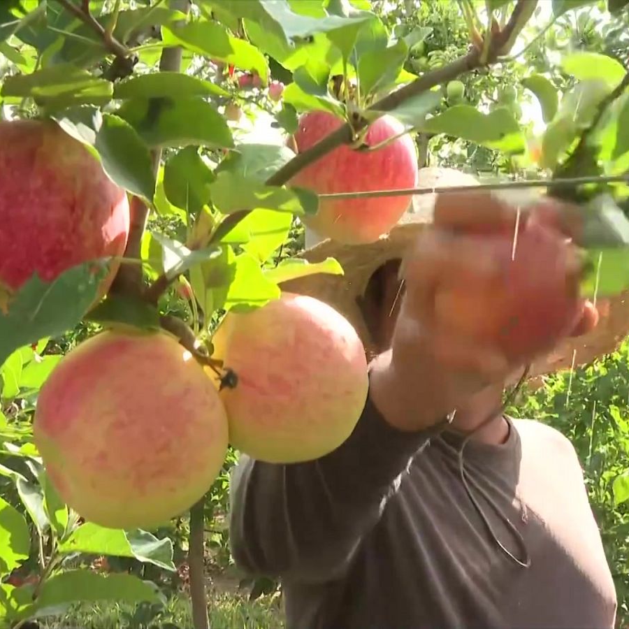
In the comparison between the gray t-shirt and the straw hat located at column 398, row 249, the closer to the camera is the straw hat.
